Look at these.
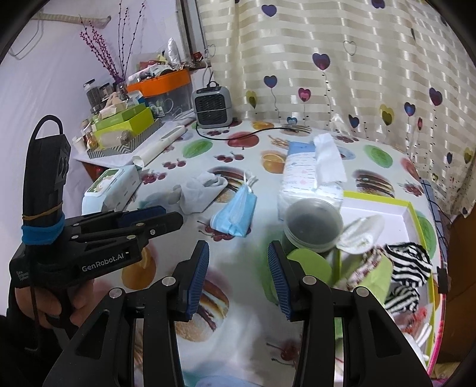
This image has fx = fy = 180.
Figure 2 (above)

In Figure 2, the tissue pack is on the right.
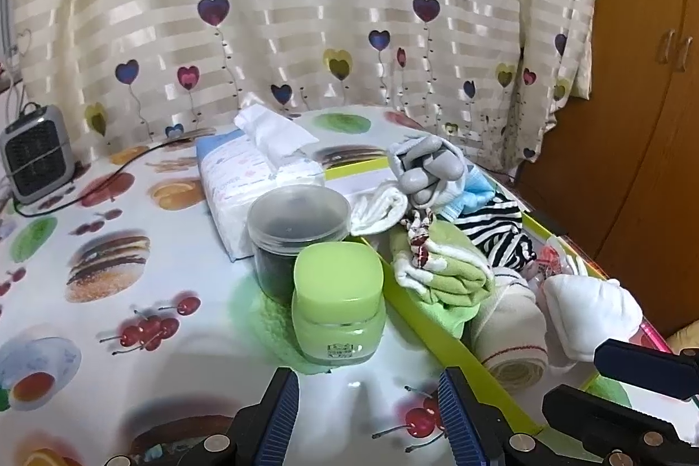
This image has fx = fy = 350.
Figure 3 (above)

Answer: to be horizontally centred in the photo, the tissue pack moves right.
